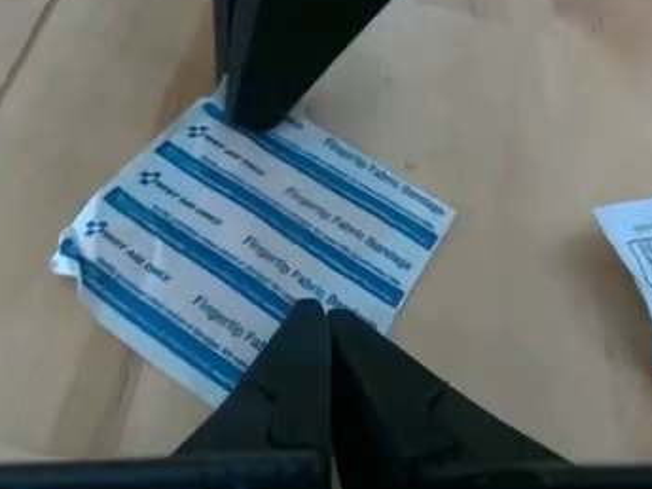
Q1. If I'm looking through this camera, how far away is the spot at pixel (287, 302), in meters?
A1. It's about 0.114 meters away.

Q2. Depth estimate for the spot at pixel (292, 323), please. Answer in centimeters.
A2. About 9.9 centimeters from the camera.

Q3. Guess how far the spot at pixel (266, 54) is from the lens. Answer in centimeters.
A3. Roughly 12.1 centimeters from the viewpoint.

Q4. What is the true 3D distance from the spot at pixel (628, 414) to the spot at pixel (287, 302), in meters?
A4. 0.068 meters

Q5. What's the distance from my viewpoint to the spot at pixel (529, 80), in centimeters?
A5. Somewhere near 16.3 centimeters.

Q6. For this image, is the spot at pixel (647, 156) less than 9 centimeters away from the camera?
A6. No

